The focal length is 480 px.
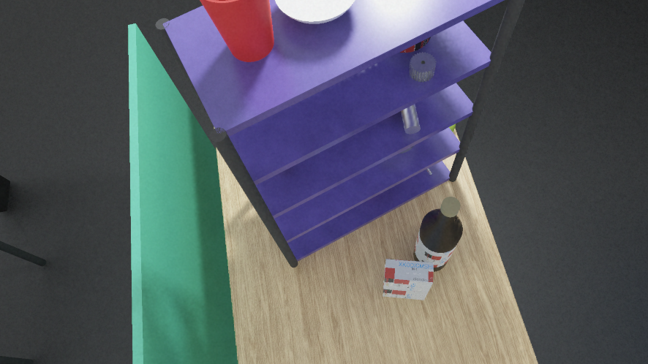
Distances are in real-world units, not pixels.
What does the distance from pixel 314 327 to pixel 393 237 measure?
0.866 feet

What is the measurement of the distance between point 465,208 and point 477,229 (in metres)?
0.06

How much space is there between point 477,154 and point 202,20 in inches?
60.19

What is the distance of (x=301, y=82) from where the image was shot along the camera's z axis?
1.859ft

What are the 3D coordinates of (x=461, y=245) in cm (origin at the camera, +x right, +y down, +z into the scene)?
(30.5, 14.0, 105.7)

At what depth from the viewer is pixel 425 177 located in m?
1.12

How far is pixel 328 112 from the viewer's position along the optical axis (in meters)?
0.71

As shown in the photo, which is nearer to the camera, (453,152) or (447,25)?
(447,25)

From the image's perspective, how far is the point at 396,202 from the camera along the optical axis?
1.10m

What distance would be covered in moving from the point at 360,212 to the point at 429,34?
1.864 ft

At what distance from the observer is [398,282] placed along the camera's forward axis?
0.89 meters

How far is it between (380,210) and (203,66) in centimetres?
61.1

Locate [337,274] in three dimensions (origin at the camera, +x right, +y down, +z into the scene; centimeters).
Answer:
(3.0, 20.4, 105.6)

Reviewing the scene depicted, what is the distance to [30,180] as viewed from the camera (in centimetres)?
208.1

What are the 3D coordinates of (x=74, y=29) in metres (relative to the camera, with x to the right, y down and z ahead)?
(-1.265, -0.773, 2.425)

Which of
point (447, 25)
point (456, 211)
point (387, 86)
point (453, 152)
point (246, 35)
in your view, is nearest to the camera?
point (246, 35)

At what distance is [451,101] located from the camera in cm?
86.5

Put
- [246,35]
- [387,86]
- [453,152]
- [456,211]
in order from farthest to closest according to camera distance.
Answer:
1. [453,152]
2. [456,211]
3. [387,86]
4. [246,35]

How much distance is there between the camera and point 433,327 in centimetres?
99.1

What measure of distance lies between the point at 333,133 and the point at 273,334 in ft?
1.71

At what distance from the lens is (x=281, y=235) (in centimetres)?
88.4
